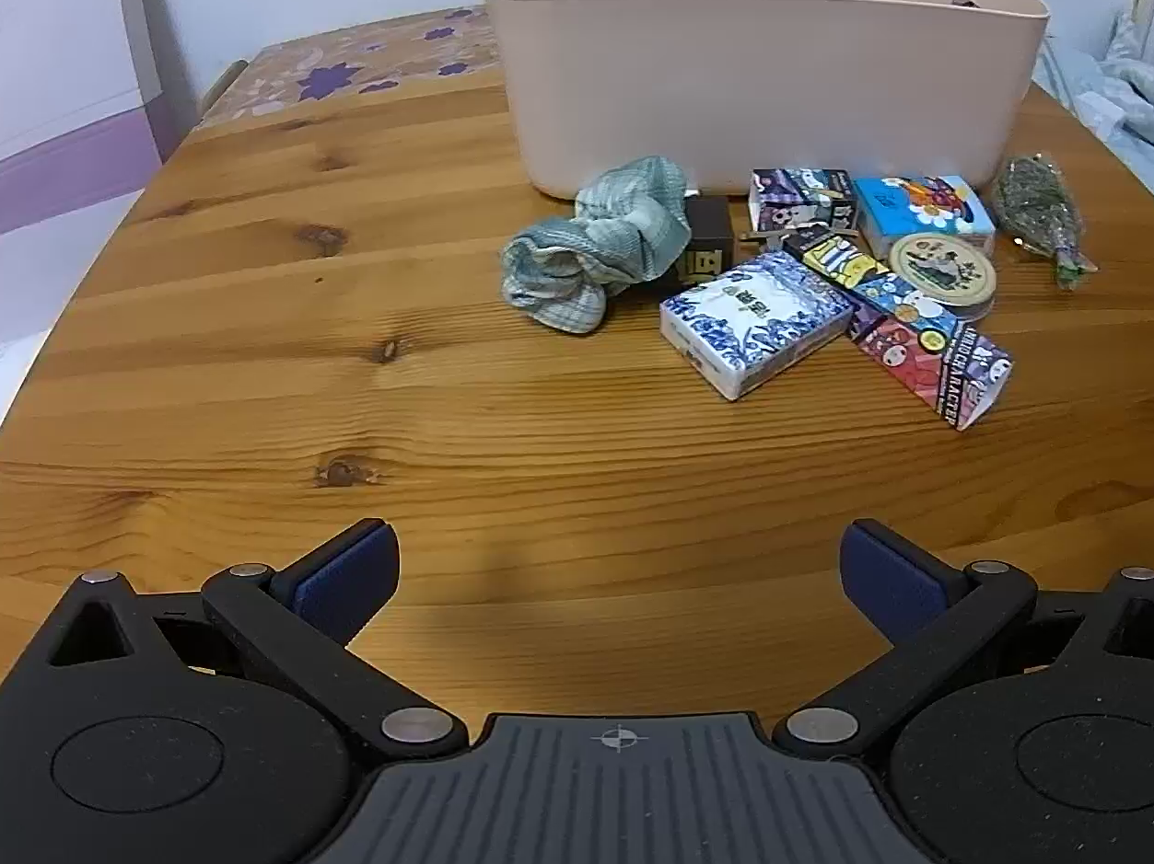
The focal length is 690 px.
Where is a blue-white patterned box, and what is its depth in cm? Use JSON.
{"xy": [752, 321], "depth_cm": 25.8}
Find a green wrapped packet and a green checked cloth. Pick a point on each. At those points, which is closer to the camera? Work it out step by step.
Green wrapped packet: pixel (1043, 215), depth ≈ 31.2 cm
Green checked cloth: pixel (596, 243), depth ≈ 24.7 cm
Compare the depths: 24.7 < 31.2
Answer: green checked cloth
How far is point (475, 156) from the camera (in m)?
0.398
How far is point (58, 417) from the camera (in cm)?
26.9
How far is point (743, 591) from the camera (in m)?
0.206
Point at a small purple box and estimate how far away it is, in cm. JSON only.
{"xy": [803, 199], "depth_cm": 31.2}
